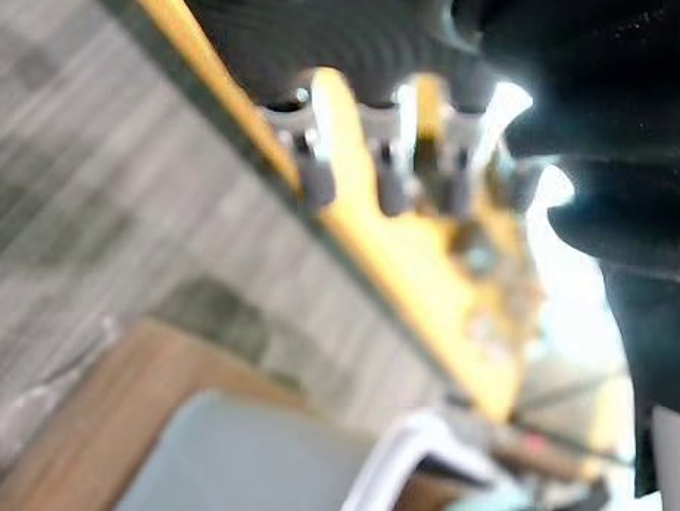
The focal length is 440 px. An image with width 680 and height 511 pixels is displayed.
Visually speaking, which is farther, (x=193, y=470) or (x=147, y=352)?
(x=147, y=352)

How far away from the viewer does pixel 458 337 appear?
2.986 ft

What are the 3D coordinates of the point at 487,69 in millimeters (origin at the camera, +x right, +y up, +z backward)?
(27, 33, -81)

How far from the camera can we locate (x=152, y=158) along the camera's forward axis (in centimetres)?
65.1

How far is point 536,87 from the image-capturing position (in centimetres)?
6.5

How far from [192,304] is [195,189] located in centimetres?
17.0

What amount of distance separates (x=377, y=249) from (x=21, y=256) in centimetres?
42.9

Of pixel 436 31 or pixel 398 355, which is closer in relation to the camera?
pixel 436 31

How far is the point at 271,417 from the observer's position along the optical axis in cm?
44.4

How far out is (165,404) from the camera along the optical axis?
20.75 inches

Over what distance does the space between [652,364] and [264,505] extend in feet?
1.221

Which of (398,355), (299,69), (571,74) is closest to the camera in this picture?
(571,74)

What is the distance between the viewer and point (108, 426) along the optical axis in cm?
53.3

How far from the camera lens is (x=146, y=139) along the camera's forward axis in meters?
0.644

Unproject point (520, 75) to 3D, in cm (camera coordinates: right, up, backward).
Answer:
(2.7, 2.7, -6.7)

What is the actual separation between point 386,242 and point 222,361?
11.60 inches

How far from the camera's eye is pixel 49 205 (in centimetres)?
57.5

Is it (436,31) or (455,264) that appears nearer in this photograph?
(436,31)

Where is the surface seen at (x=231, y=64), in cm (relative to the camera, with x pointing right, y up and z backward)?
(-2.0, 3.6, -9.5)

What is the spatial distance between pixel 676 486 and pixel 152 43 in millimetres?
702

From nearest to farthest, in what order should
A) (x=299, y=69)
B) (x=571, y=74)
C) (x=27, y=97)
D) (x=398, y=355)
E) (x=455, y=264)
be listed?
(x=571, y=74)
(x=299, y=69)
(x=27, y=97)
(x=455, y=264)
(x=398, y=355)

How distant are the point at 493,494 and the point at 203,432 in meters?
0.297

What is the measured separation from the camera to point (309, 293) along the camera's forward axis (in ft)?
2.933
